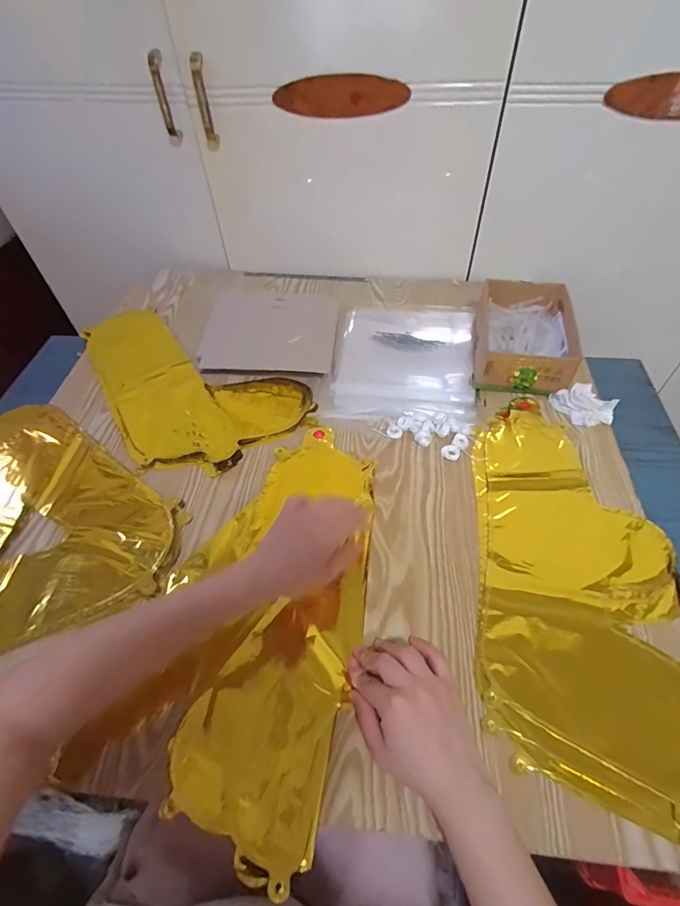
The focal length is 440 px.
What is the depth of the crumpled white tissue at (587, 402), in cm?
58.9
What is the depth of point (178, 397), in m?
0.651
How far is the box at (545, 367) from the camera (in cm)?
66.5
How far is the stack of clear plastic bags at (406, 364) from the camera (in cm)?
68.4
